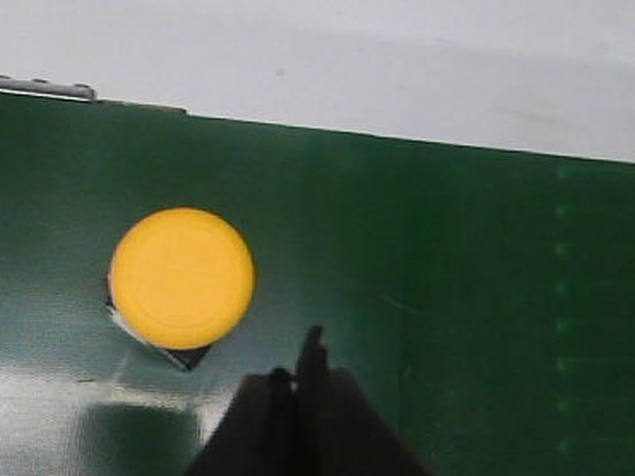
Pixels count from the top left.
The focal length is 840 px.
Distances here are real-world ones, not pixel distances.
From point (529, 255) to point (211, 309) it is 16.3 centimeters.
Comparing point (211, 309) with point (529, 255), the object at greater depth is point (529, 255).
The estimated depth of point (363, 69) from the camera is 39.9 centimeters.
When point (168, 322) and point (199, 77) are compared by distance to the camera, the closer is point (168, 322).
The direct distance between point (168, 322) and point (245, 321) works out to 10.2 centimeters.
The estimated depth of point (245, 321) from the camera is 29.9 centimeters.
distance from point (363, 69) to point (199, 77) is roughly 7.8 centimeters
